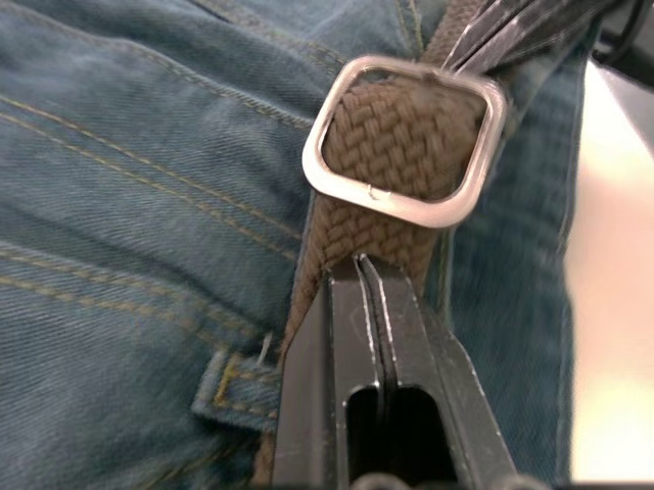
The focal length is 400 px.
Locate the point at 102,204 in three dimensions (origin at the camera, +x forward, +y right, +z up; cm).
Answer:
(10.1, -5.7, 1.0)

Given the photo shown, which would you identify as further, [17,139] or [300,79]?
[300,79]

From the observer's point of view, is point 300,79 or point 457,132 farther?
point 300,79

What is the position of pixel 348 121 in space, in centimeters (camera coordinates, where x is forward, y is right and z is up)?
(9.8, 0.6, 2.9)

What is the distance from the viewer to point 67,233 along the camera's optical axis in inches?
3.79

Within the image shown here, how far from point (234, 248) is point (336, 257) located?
28 millimetres

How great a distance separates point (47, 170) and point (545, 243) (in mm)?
157

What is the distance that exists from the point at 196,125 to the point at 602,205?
0.586 ft

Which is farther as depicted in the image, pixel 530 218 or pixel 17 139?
pixel 530 218

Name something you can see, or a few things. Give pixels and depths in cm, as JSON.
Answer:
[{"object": "braided belt", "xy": [393, 218], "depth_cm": 9.2}, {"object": "buckle", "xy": [404, 138], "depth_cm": 9.4}, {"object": "denim shorts", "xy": [134, 204], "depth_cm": 10.3}]

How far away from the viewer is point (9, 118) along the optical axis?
108 millimetres

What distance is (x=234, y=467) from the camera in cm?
8.2

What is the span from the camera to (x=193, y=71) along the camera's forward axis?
131mm

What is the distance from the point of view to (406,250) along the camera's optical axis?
0.310ft

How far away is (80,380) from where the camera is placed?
0.261ft

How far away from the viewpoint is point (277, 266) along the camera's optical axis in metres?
0.10

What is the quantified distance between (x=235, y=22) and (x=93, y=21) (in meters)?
0.05

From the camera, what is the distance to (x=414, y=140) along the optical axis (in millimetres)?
93
